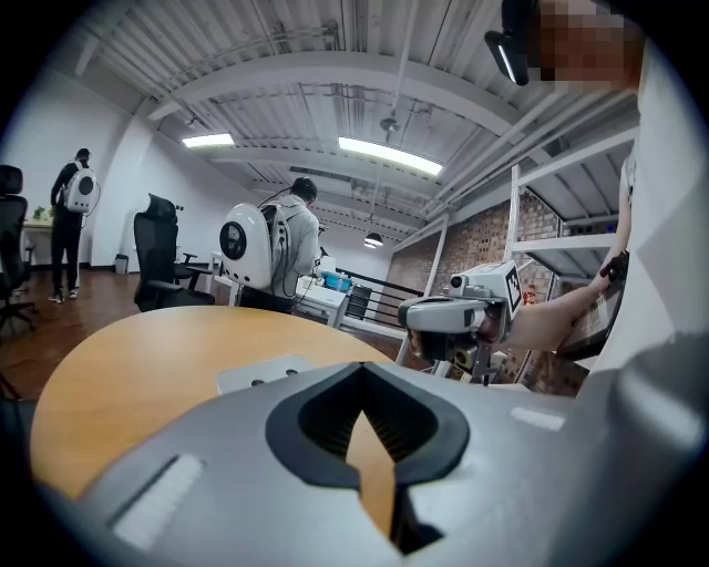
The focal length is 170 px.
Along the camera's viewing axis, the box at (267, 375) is 0.33 m out.
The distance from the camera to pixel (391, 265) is 6.09 m.
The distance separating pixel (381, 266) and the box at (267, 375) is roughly 5.56 m.
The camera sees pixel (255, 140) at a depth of 2.74 m.
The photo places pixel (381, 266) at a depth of 5.73 m.
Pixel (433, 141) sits 2.03 m from the camera.
